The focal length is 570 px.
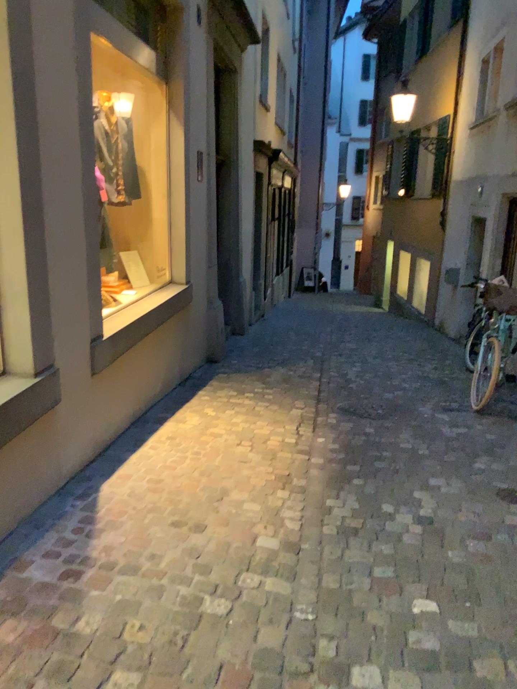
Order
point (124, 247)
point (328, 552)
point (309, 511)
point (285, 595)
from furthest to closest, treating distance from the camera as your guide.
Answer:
point (124, 247) → point (309, 511) → point (328, 552) → point (285, 595)

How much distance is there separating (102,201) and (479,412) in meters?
3.53

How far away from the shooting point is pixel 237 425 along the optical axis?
4.26 metres

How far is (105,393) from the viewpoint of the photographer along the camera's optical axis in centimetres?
345

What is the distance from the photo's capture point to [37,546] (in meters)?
2.37

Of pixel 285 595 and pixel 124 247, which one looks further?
pixel 124 247

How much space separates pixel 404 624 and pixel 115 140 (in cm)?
403

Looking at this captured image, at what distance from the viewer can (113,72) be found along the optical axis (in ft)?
14.7

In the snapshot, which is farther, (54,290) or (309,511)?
(309,511)

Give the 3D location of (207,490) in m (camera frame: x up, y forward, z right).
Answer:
(-0.83, 3.08, -0.27)

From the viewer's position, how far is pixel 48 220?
104 inches

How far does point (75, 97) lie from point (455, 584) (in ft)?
9.13

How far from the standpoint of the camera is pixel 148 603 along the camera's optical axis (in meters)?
2.07

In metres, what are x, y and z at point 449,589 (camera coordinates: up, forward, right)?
(-1.02, 2.29, 0.77)

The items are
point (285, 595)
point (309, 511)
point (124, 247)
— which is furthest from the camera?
point (124, 247)

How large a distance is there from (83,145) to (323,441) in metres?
2.45

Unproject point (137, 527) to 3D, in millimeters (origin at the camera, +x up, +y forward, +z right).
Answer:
(-870, 2602, -548)

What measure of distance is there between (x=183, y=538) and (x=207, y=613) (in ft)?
1.74

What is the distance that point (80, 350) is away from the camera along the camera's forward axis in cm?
302

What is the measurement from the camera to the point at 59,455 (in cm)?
287

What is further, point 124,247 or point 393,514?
point 124,247

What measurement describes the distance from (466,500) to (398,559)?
812 mm

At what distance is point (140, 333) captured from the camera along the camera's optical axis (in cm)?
411
